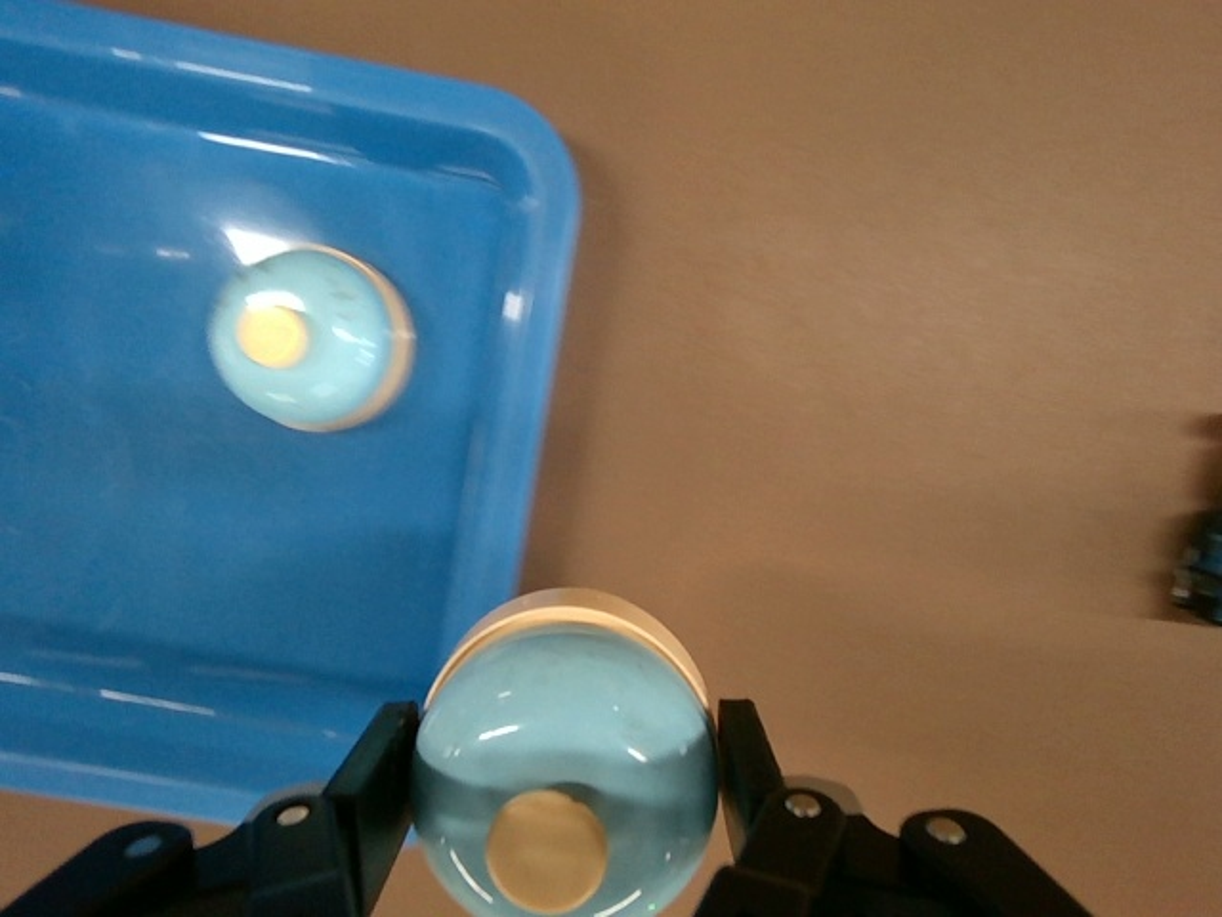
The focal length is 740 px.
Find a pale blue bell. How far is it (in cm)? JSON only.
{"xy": [564, 767], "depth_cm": 12.2}
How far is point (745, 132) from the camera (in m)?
0.260
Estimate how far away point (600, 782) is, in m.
0.122
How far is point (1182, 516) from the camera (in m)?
0.278
